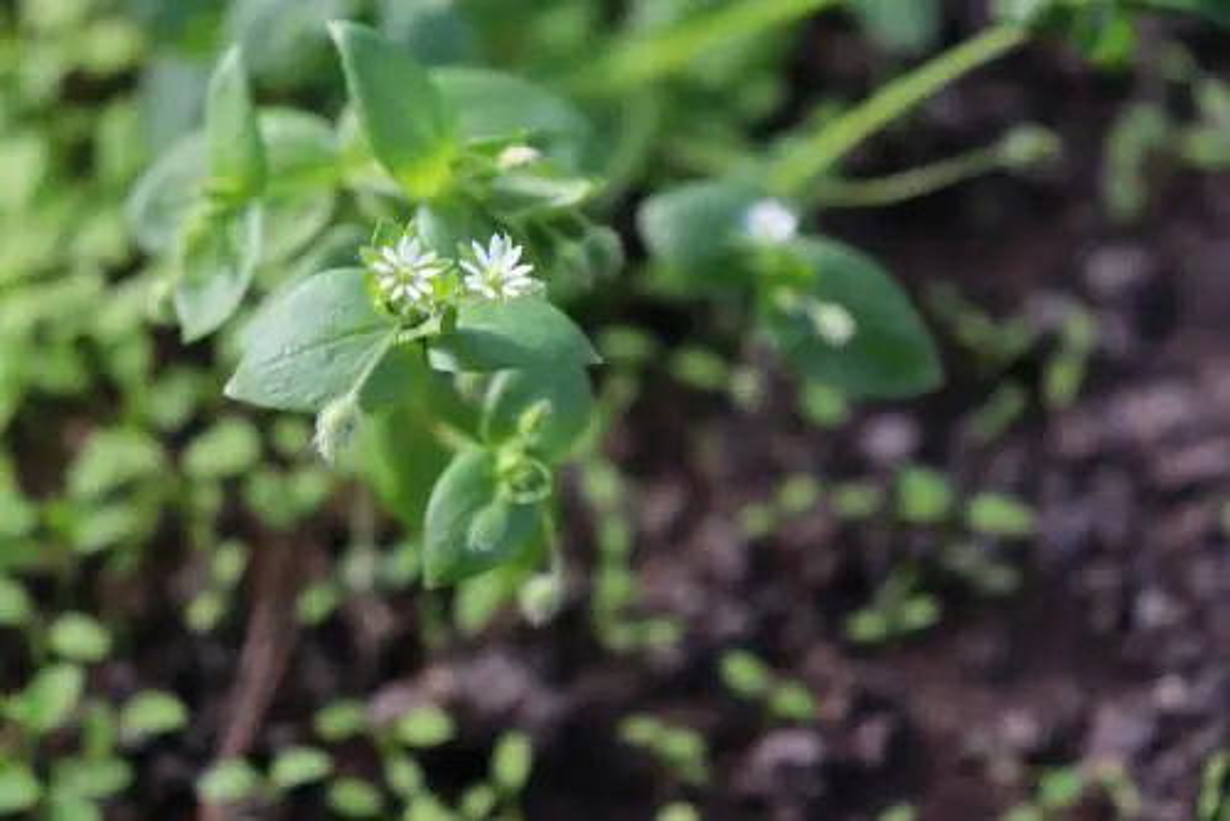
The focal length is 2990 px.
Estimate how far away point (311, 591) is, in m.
0.32
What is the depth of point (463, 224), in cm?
27.3
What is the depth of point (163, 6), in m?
0.33
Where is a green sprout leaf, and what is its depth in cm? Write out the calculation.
Position in the image: (318, 347)
Opposite edges: (225, 389), (389, 318)
Apparent span = sqrt((389 - 225)^2 + (389 - 318)^2) = 179 px
Real span: about 1.5 cm
Depth = focal length * real span / apparent span = 2990 * 1.5 / 179 = 25.1 cm
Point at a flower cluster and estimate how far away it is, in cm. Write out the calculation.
Position in the image: (434, 271)
Opposite edges: (375, 274), (532, 271)
Apparent span = sqrt((532 - 375)^2 + (274 - 271)^2) = 157 px
Real span: about 1.3 cm
Depth = focal length * real span / apparent span = 2990 * 1.3 / 157 = 24.8 cm
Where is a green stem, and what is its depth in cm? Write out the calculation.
Position in the image: (886, 109)
Opposite edges: (771, 183), (1019, 25)
Apparent span = sqrt((1019 - 771)^2 + (183 - 25)^2) = 294 px
Real span: about 3.1 cm
Depth = focal length * real span / apparent span = 2990 * 3.1 / 294 = 31.5 cm
